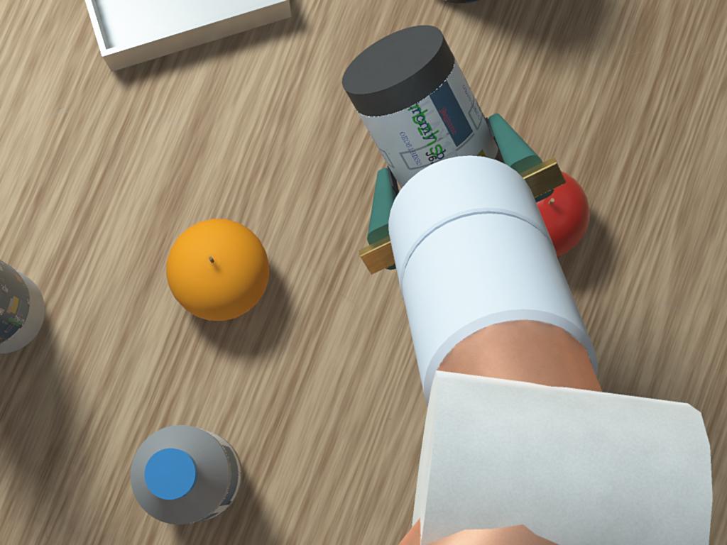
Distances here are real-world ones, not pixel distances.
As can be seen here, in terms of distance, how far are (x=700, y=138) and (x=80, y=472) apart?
19.79 inches

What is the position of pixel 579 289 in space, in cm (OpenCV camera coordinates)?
(15.4, 1.2, 87.3)

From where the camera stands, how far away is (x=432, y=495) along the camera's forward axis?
41.1 cm

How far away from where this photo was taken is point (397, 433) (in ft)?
2.807

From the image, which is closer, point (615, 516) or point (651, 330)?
point (615, 516)

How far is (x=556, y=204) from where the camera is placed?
825 millimetres

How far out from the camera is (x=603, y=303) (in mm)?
872

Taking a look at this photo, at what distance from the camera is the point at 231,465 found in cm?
77.7

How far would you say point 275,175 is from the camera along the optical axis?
887 millimetres

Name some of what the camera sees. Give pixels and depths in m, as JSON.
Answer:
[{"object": "bottle", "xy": [185, 475], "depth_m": 0.722}]

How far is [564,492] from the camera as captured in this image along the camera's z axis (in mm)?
412

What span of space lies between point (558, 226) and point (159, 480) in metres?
0.313

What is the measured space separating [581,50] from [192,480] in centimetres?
42.8

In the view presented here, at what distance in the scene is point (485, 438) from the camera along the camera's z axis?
1.375ft

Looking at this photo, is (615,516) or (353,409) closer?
(615,516)

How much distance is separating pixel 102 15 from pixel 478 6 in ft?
0.913

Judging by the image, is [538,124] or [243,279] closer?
[243,279]

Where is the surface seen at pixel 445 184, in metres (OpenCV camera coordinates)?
(0.039, -0.041, 0.578)
